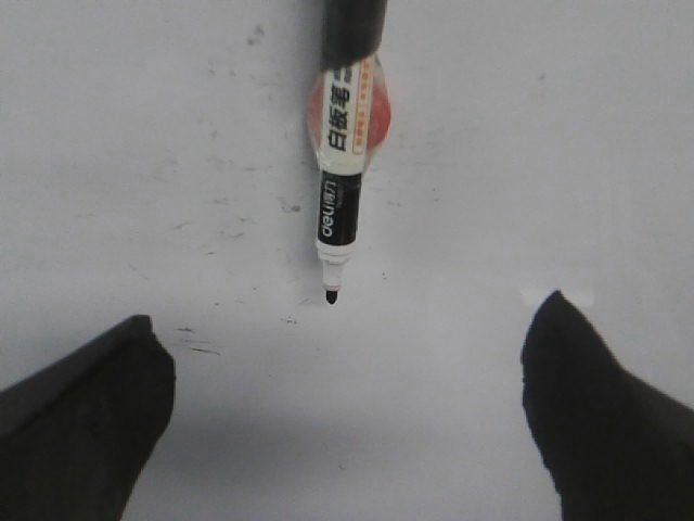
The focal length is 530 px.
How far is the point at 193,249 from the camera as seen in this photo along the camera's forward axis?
22.4 centimetres

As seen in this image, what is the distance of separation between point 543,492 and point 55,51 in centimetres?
31.4

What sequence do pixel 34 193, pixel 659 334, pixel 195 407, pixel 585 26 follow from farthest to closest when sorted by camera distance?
pixel 195 407 > pixel 659 334 > pixel 34 193 > pixel 585 26

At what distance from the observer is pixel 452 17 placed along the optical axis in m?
0.182

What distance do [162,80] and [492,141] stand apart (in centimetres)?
12.3

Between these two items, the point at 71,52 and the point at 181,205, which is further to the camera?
the point at 181,205

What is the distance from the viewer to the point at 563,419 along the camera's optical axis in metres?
0.094

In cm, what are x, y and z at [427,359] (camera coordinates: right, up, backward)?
(3.8, -5.8, -25.2)

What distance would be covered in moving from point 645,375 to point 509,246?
0.102m

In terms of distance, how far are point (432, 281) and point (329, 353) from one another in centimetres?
6.1

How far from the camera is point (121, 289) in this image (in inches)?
9.23

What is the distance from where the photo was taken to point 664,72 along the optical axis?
0.620 feet

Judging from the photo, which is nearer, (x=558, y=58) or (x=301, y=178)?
(x=558, y=58)

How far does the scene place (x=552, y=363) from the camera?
0.321 feet

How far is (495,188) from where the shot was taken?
0.210 m

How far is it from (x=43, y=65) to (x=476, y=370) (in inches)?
8.66

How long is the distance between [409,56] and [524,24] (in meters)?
0.040

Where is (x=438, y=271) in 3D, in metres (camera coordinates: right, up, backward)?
(0.039, -0.015, -0.229)

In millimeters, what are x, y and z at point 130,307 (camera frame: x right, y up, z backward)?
(-97, -32, -239)

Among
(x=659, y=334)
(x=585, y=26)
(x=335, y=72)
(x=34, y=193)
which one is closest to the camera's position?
(x=335, y=72)

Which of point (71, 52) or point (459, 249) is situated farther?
point (459, 249)

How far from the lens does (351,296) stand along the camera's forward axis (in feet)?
0.773

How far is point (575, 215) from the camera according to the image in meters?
0.215
